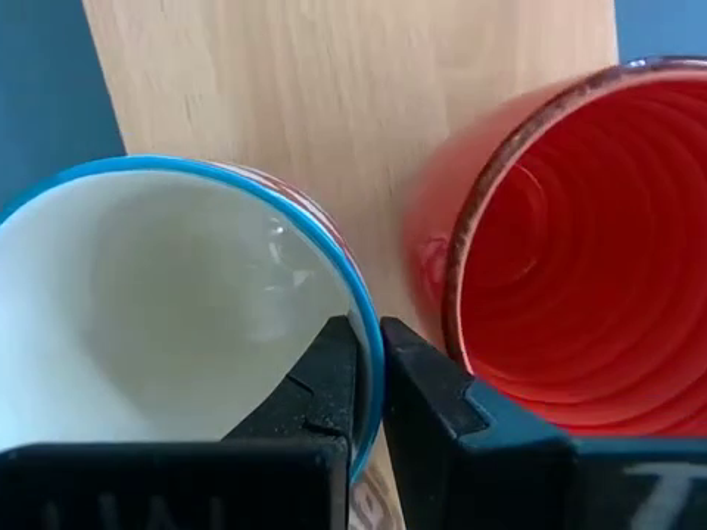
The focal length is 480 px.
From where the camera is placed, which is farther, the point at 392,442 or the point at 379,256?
the point at 379,256

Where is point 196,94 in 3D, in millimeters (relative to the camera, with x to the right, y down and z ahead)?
(-58, -63, 175)

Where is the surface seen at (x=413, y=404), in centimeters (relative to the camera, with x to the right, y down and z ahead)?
(0.9, 2.1, 7.4)

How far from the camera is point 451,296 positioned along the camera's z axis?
9.5 cm

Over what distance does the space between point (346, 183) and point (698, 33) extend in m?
0.192

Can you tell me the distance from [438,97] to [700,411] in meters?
0.131

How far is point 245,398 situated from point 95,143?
15.1 cm

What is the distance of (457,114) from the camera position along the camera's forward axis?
0.187m

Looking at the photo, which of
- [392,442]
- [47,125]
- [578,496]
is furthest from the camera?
[47,125]

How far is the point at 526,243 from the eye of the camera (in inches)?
7.15

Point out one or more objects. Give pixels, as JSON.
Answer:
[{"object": "red mug", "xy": [598, 252]}]

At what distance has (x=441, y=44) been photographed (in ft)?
0.594

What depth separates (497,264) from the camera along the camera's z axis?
0.600 ft

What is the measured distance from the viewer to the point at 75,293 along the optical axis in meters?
0.106

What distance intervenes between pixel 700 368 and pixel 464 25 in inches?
5.40

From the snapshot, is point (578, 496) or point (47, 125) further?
point (47, 125)

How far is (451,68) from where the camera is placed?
183 mm

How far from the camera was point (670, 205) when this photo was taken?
13.6cm
